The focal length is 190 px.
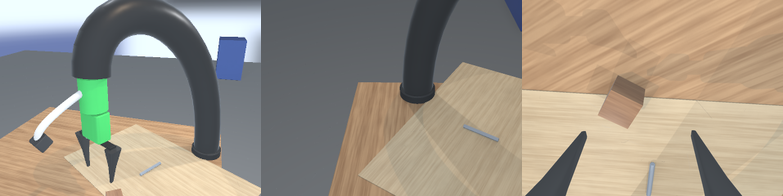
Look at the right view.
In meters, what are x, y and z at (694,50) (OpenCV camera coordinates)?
(0.047, -0.053, 0.216)

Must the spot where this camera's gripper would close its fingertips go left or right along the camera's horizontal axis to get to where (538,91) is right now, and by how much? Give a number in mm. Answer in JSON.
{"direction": "left", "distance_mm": 136}

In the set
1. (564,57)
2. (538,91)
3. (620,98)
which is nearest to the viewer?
(620,98)

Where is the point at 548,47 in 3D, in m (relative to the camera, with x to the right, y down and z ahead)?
(-0.119, -0.058, 0.221)

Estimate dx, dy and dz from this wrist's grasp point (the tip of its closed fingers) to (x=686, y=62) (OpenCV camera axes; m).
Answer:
(0.050, -0.069, 0.071)

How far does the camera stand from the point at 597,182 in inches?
13.30

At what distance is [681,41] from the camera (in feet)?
0.696

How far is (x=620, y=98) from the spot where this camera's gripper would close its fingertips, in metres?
0.064

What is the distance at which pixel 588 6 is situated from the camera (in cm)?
19.7

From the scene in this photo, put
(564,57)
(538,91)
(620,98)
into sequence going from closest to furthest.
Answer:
(620,98) → (564,57) → (538,91)

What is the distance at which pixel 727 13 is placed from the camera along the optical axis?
19.6cm

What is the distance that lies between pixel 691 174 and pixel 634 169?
95 millimetres

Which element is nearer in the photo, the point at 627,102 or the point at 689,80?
the point at 627,102

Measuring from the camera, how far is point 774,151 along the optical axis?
287 millimetres

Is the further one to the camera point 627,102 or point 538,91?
point 538,91

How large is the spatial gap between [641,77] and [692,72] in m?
0.062

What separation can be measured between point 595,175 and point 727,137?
224 mm

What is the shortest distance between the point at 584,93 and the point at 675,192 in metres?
0.237

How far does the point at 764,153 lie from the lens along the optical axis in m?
0.289

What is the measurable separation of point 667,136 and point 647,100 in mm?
66

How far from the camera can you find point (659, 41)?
21.2 cm

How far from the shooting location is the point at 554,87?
0.247 m

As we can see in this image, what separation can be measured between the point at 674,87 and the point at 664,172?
6.16 inches

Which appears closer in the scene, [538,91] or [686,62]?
[686,62]

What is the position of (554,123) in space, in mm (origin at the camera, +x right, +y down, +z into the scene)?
(-140, 37, 275)

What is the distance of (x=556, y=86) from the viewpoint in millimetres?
245
